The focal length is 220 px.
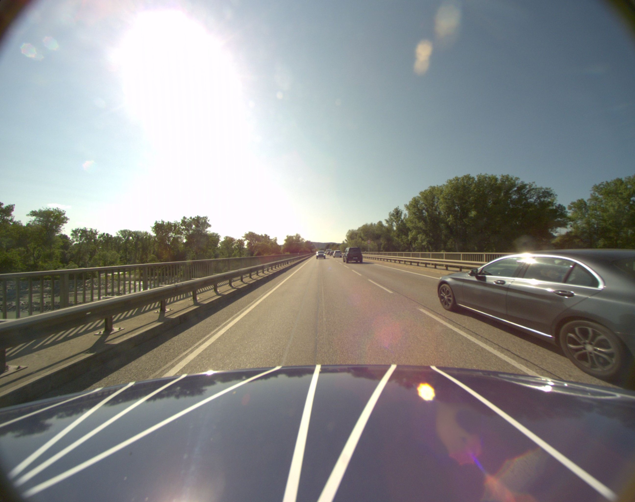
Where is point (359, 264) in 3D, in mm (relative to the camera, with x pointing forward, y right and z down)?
(24199, 4372, 1146)

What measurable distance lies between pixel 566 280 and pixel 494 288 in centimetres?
94

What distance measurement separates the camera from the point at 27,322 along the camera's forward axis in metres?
3.67

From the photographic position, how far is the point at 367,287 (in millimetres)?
9773

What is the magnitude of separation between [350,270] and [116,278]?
14.0 m

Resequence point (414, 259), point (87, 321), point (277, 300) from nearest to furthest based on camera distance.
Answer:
point (87, 321)
point (277, 300)
point (414, 259)

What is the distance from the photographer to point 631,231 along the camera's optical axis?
78.6 metres

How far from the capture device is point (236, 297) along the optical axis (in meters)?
8.24

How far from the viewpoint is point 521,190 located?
74700mm

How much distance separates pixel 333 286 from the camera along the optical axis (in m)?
10.1

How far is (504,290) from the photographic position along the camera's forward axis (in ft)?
12.2

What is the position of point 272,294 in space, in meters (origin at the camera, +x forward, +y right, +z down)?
(8.80, -1.82, 1.62)

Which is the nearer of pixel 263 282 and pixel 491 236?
pixel 263 282

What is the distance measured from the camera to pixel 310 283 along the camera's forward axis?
11373 mm

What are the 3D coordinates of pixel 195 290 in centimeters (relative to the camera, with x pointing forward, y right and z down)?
(608, -337, 102)

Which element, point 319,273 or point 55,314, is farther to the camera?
point 319,273

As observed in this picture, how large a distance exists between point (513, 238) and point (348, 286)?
8788 centimetres

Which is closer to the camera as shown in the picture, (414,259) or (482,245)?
(414,259)

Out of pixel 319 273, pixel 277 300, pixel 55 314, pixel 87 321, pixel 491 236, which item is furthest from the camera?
pixel 491 236

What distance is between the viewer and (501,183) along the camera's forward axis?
246ft

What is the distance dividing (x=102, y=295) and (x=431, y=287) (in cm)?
1024

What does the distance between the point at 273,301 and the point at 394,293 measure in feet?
14.5

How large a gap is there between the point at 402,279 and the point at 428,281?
1334 mm
